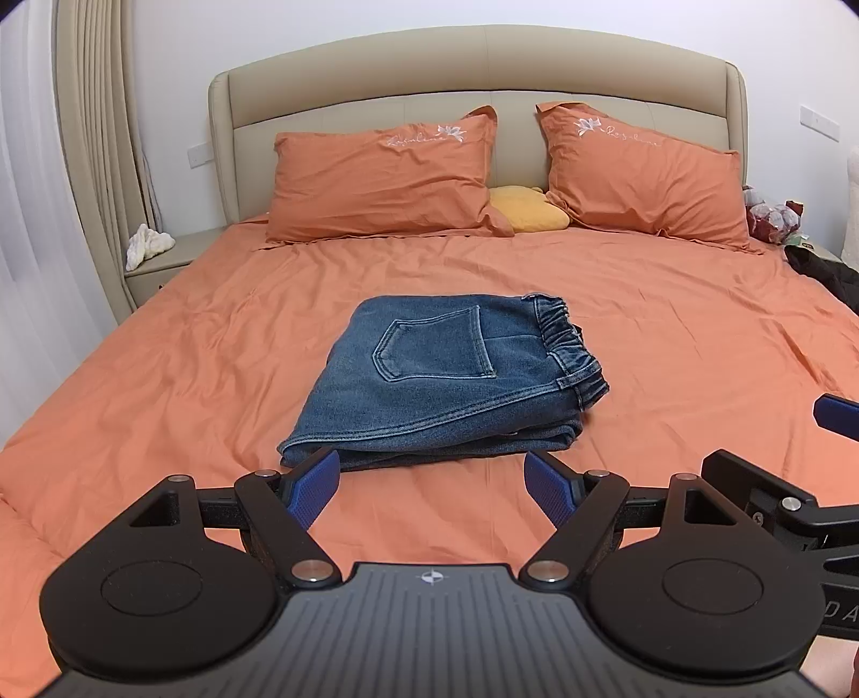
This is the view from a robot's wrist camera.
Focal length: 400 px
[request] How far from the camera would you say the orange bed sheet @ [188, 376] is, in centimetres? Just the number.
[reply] 56.2
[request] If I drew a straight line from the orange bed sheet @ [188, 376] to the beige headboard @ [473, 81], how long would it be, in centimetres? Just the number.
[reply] 116.7
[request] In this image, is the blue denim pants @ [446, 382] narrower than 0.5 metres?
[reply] yes
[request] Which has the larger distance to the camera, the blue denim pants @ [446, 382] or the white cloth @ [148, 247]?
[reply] white cloth
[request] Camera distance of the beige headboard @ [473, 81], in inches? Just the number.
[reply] 41.3
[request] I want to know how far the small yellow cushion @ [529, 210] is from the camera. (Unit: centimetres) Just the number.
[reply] 100.1
